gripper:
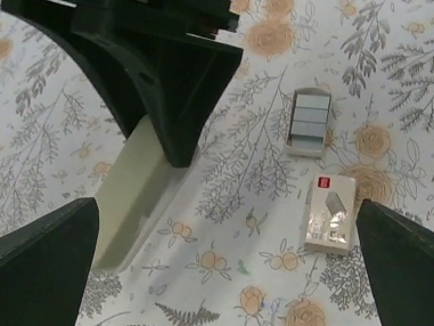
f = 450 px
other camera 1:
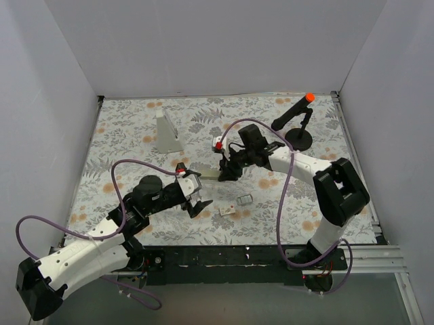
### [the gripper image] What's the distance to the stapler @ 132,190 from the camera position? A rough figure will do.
0.27 m.

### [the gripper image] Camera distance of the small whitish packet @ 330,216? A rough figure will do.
0.31 m.

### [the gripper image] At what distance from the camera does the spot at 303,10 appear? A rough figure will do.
0.42 m.

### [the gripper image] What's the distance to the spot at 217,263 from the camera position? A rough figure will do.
0.33 m.

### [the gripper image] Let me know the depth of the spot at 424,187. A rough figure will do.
0.32 m.

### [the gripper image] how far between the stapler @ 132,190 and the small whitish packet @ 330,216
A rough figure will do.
0.14 m.

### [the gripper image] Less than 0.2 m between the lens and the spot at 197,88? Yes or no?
No.

